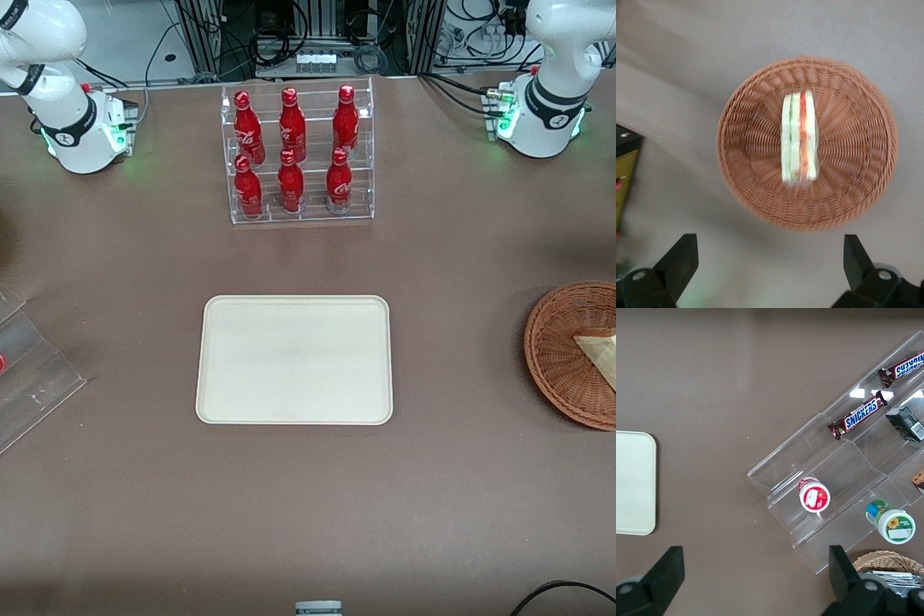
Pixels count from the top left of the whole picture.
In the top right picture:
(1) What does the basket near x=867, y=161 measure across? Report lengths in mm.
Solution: Around 289 mm, I'd say.
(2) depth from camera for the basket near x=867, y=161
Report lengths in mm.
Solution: Around 442 mm.
